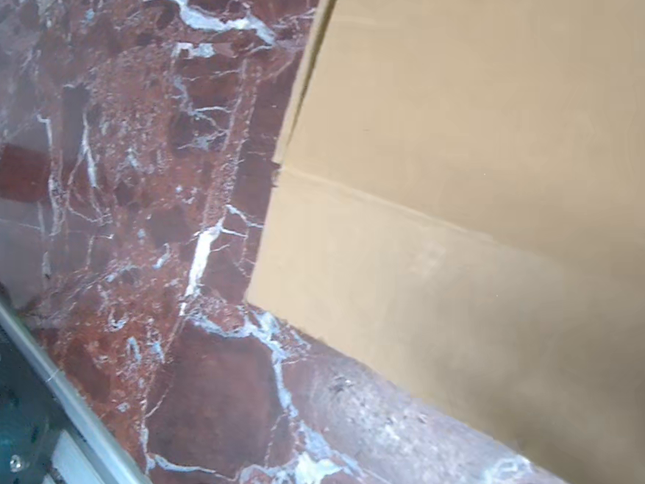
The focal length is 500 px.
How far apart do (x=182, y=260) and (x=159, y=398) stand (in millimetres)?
71

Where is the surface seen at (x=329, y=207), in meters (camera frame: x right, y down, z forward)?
(0.003, -0.011, 0.169)

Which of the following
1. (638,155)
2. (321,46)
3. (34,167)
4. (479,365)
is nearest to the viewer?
(638,155)

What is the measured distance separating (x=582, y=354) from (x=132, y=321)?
252 millimetres

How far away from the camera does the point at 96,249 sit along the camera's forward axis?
330 millimetres

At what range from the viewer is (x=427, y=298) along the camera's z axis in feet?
0.484

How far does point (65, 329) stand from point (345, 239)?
25.3 centimetres

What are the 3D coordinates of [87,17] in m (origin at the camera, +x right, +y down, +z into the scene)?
(-0.168, -0.153, 0.368)

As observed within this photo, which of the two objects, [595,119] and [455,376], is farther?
[455,376]

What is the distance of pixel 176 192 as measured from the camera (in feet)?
0.958

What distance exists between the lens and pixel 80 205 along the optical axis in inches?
13.66

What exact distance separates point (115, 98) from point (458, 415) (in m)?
0.297

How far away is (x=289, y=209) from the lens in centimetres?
17.8

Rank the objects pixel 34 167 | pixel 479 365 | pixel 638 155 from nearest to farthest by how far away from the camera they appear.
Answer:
pixel 638 155, pixel 479 365, pixel 34 167

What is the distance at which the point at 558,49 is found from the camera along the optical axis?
0.426 feet

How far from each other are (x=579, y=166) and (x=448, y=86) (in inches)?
1.76

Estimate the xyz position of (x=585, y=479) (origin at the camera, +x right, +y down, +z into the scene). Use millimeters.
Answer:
(67, 57, 124)

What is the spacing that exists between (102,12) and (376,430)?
0.325m

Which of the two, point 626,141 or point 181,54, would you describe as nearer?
point 626,141

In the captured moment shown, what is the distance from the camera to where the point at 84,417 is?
0.318 metres

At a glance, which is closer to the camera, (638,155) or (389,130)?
(638,155)

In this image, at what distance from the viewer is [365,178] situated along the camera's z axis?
0.161 metres

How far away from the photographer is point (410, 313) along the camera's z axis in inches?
5.97
